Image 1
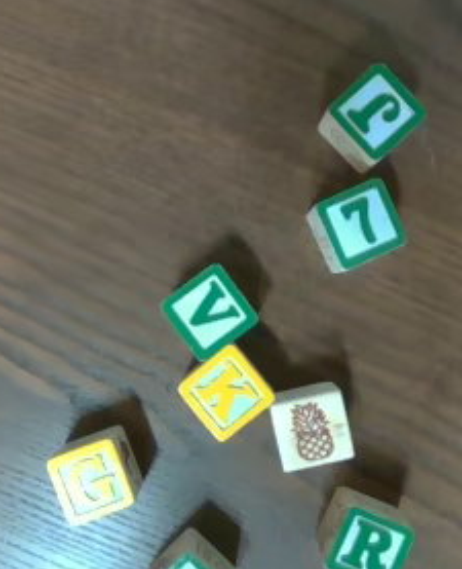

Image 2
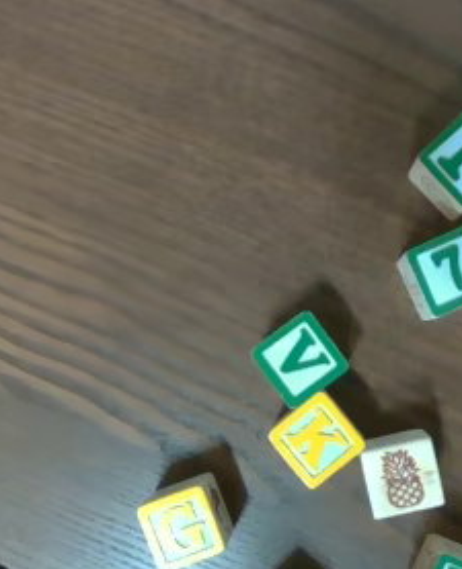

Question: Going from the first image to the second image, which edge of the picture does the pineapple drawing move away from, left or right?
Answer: left

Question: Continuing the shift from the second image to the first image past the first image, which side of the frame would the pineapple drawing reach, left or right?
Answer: left

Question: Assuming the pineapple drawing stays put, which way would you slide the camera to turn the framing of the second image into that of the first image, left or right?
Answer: right

